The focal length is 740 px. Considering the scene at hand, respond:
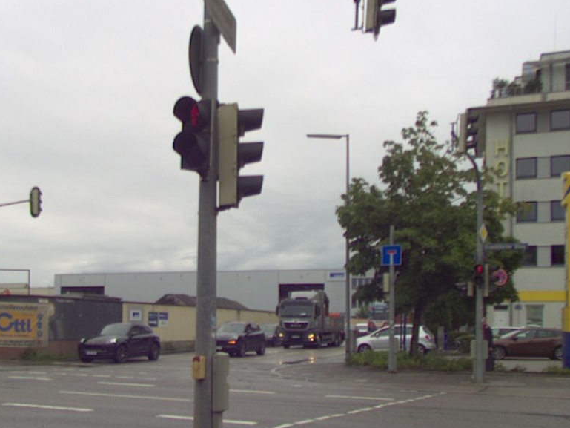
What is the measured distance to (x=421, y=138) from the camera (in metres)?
27.3

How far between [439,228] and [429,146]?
316cm

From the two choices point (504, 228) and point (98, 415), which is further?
point (504, 228)

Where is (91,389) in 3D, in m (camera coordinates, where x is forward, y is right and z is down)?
(16.19, -4.40, 3.87)

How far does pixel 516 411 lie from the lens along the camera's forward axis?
13808 mm

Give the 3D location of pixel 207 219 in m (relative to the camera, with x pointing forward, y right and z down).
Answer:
(6.32, -0.67, 0.05)

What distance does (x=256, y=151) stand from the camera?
6312 millimetres

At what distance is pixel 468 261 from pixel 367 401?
9.55m

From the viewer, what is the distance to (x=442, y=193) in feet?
79.9

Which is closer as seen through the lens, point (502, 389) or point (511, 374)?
point (502, 389)

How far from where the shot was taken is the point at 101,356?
2845 cm

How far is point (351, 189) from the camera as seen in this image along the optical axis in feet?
85.5

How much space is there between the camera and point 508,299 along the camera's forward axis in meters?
24.0

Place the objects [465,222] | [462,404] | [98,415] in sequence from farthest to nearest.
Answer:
1. [465,222]
2. [462,404]
3. [98,415]

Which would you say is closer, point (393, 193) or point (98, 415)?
point (98, 415)

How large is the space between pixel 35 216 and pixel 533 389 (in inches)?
655

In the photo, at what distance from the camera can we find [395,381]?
21.4m

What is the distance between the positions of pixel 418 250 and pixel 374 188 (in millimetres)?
5291

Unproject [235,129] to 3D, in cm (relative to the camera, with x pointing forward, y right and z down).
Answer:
(639, -44, -69)

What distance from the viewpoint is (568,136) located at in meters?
49.2

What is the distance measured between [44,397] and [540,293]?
132 ft

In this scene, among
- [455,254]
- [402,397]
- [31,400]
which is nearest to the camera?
[31,400]

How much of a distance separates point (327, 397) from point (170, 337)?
25.3m
